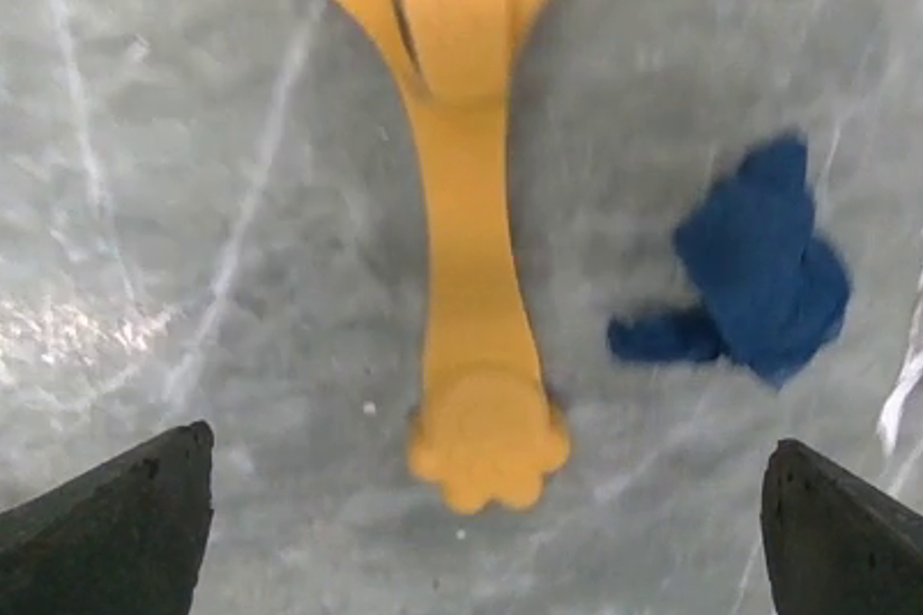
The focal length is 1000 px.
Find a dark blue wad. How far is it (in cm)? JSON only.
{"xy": [763, 261], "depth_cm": 24.0}
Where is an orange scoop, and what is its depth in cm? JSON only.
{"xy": [470, 238], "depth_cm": 22.2}
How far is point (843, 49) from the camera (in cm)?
24.9
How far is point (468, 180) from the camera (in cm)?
21.6
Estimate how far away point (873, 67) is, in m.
0.252
